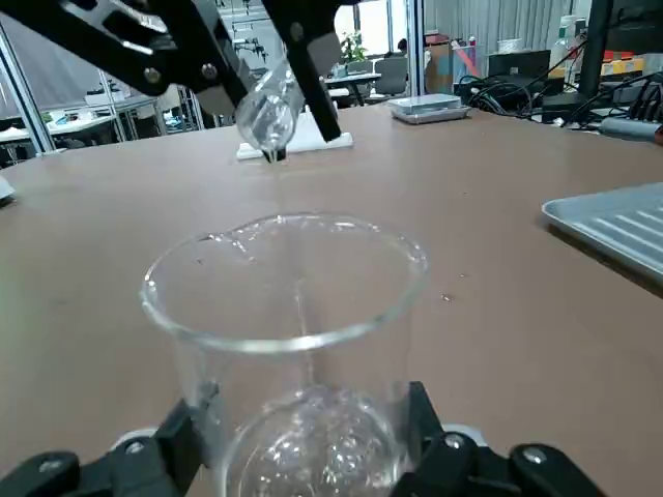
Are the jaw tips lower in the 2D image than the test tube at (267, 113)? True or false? True
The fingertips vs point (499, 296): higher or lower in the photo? Lower
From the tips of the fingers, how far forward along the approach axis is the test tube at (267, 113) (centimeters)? 5.0 centimeters
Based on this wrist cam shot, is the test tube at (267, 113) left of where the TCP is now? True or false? True
